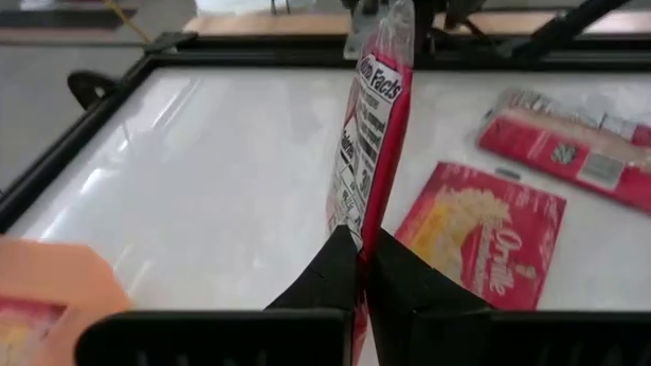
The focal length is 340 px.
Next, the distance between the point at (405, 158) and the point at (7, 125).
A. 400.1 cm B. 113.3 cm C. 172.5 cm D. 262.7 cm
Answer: D.
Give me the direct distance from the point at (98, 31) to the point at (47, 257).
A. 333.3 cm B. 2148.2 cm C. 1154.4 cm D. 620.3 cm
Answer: A.
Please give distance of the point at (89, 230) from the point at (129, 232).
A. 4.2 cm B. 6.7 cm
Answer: A.
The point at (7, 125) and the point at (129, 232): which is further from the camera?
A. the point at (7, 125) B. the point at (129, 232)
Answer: A.
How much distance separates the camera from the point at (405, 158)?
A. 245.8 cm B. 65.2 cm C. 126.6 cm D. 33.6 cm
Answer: D.
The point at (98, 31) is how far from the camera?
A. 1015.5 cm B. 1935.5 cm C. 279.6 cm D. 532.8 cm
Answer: C.
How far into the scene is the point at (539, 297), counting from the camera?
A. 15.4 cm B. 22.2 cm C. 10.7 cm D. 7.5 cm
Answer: B.
